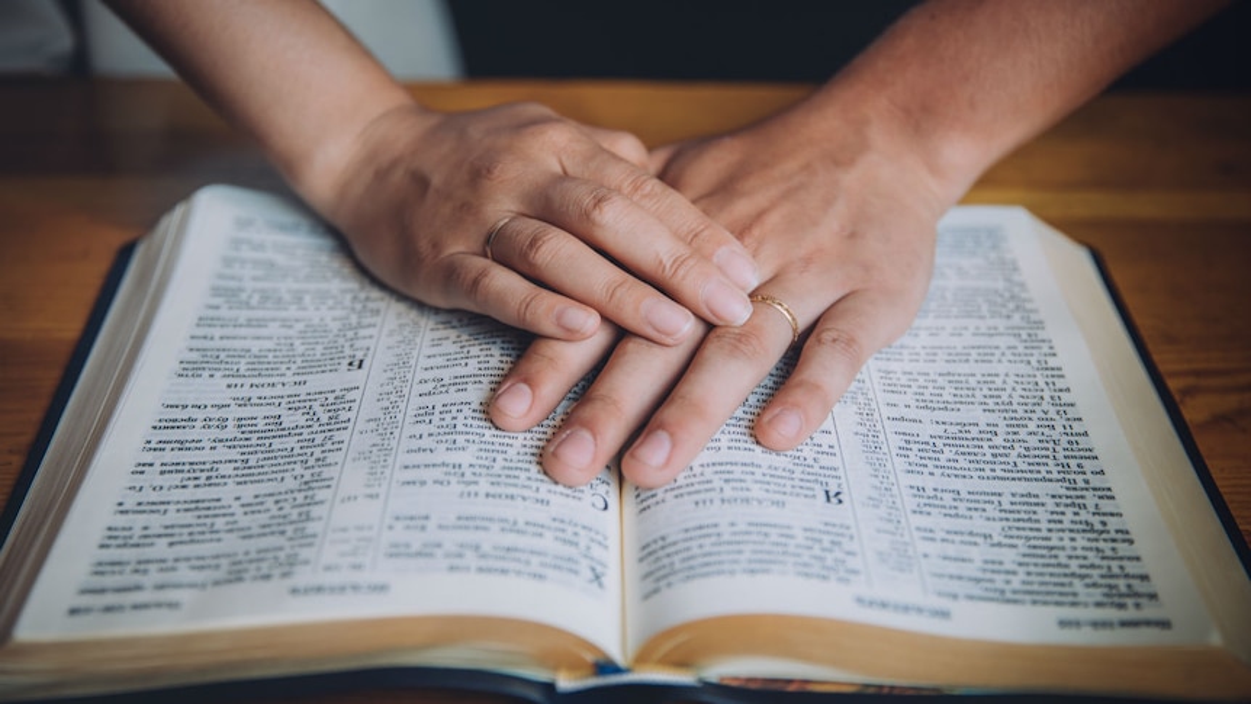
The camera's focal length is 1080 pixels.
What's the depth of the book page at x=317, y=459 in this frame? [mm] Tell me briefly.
Maybe 318mm.

